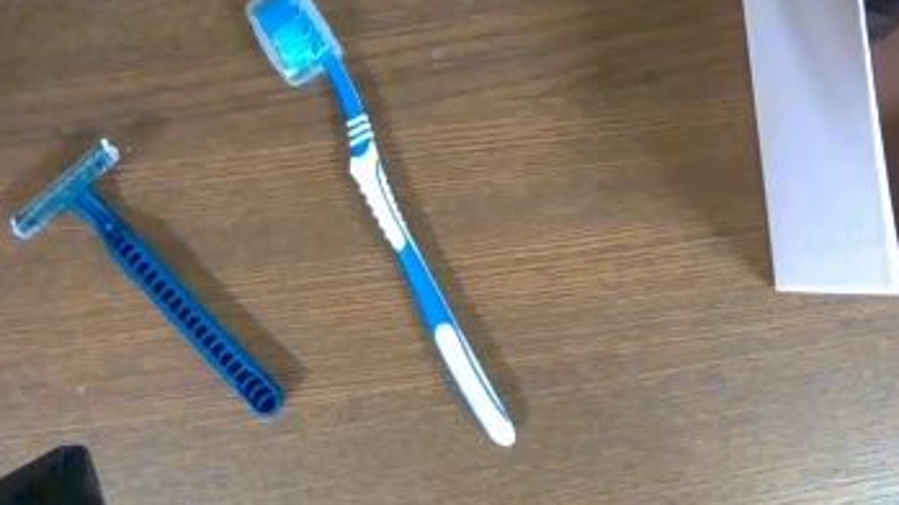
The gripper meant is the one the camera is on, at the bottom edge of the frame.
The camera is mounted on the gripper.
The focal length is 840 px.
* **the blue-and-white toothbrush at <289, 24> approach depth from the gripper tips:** 0.231 metres.
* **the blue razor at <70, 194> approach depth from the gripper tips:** 0.196 metres.
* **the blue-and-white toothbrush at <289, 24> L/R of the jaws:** Left.
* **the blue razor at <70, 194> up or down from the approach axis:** Down.
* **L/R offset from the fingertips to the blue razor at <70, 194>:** Left: 0.160 metres.
